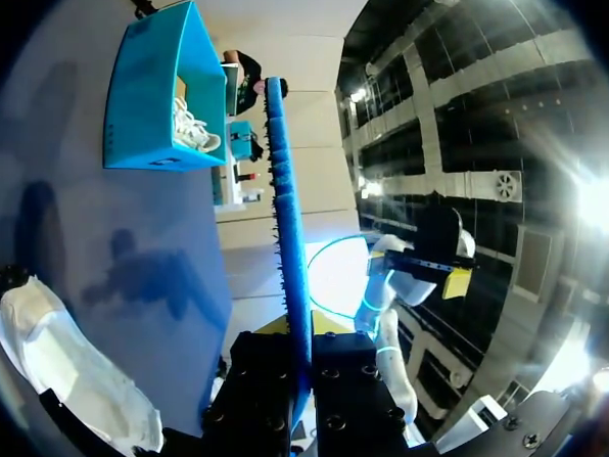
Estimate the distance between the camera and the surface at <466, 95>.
The depth is 2.39 m.
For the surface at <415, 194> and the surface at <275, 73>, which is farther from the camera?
The surface at <415, 194> is more distant.
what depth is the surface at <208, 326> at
It's roughly 0.62 m from the lens.
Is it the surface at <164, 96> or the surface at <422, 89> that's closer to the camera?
The surface at <164, 96>, I think.
